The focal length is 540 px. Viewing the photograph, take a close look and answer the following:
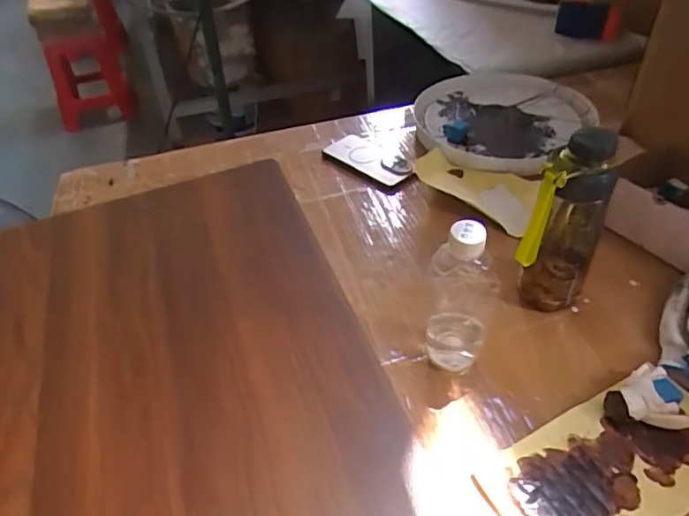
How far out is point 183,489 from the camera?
50.0 centimetres

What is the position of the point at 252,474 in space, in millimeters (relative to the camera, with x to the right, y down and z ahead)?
(-88, 207, 513)

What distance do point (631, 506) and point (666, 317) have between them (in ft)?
0.786

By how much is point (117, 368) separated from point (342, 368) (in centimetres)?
25.6

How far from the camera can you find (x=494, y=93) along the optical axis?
3.400ft

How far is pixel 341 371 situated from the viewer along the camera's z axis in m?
0.588

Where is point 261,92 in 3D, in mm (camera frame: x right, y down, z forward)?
(-366, -734, 2382)

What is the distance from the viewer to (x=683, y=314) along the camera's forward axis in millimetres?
619

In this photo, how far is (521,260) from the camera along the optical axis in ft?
1.993

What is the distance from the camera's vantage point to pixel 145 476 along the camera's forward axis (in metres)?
0.511

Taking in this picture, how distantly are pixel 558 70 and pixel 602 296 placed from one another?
765 millimetres

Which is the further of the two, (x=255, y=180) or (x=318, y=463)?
(x=255, y=180)

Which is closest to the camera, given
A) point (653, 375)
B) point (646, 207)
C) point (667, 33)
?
point (653, 375)

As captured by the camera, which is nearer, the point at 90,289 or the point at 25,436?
the point at 25,436

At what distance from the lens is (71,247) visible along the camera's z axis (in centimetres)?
79.1

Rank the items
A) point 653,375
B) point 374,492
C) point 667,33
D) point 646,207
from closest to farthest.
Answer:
point 374,492 → point 653,375 → point 646,207 → point 667,33

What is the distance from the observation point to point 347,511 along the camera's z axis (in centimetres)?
47.5

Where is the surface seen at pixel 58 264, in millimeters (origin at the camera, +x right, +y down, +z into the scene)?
(-405, 9, 762)

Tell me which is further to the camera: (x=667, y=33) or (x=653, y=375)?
(x=667, y=33)

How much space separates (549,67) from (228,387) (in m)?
1.036

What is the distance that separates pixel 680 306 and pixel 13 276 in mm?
858

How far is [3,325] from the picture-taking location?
0.691 metres

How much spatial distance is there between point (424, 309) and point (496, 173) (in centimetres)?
35.5
